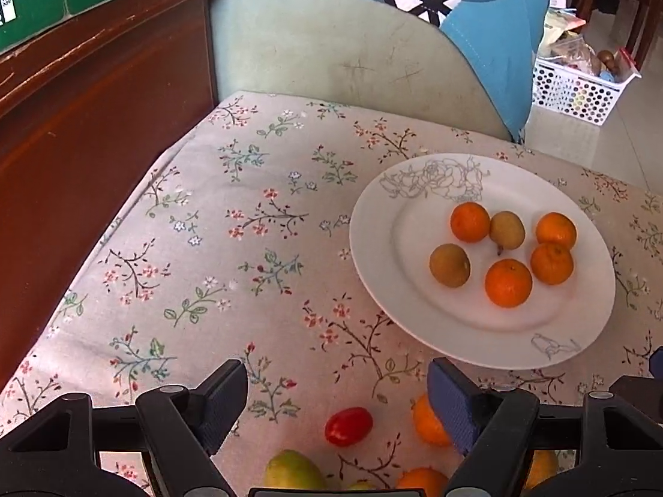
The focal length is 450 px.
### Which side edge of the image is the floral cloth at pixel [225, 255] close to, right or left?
left

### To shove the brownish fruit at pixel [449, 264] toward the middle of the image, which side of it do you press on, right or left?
right

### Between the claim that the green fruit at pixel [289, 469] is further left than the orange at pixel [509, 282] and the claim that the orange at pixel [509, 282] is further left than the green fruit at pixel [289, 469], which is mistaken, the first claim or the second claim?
the second claim

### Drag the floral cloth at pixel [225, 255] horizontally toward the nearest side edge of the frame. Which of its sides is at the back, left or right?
right

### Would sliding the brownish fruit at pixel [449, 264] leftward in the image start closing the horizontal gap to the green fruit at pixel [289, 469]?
yes

